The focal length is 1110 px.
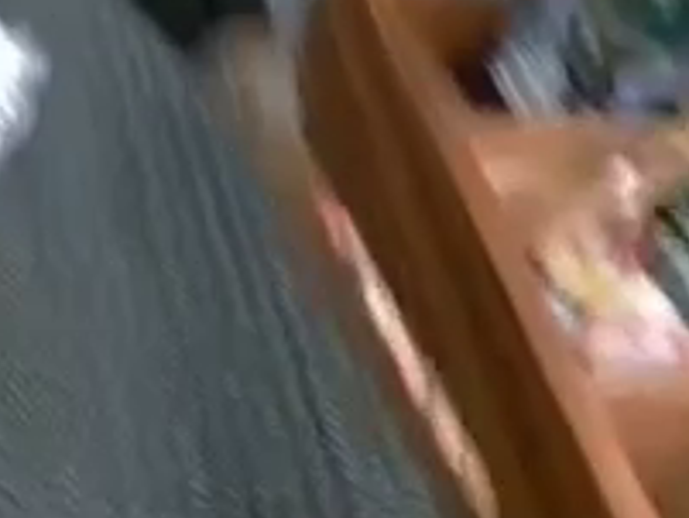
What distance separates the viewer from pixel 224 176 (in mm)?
309

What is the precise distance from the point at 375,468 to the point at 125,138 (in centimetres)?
11.8

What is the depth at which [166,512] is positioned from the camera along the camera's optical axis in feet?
0.75

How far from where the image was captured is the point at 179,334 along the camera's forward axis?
264 millimetres

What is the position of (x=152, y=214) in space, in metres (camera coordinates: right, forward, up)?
(-0.051, 0.289, 0.012)

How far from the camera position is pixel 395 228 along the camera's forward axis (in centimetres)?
28.2

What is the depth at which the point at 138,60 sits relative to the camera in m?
0.33

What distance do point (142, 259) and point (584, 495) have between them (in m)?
0.12

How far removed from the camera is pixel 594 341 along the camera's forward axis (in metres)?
0.26

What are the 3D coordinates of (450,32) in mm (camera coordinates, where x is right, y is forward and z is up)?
(29, 348, 65)

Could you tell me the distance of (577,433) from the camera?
0.21 meters

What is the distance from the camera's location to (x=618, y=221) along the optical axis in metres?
0.28

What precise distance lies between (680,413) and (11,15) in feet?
0.72

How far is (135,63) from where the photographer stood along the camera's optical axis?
1.091 ft

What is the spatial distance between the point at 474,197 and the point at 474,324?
0.03 meters

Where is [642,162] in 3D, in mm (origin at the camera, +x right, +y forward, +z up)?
(69, 288, 22)
